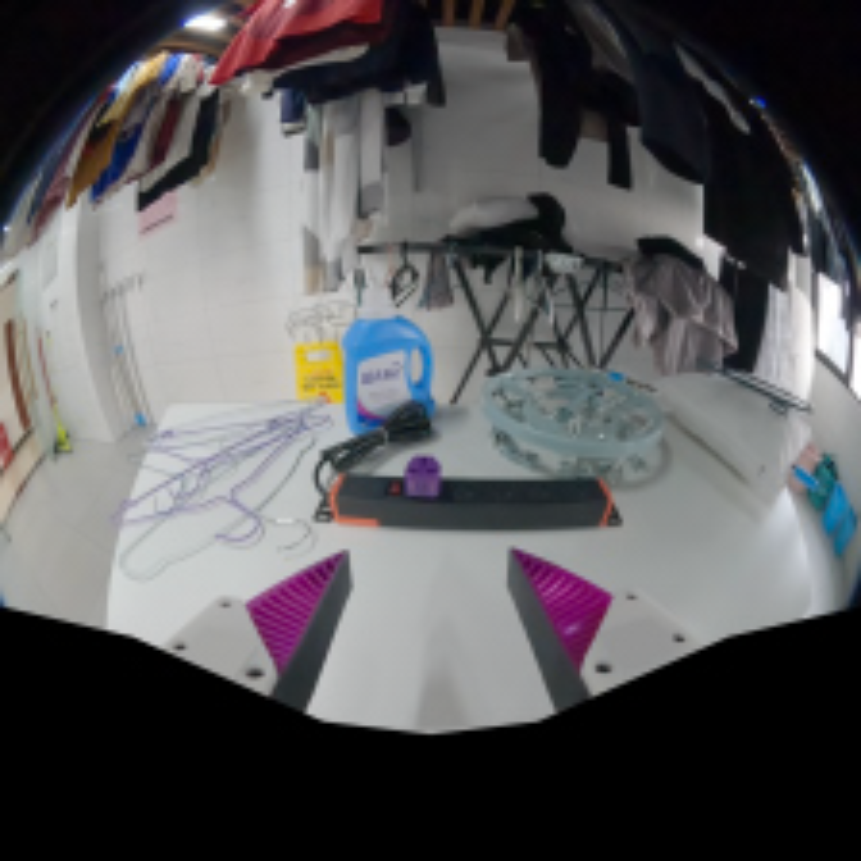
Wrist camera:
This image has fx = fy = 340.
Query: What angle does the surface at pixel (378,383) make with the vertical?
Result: 2°.
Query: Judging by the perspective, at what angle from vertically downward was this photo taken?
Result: 60°.
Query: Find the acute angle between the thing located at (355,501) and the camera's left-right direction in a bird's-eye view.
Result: 3°.
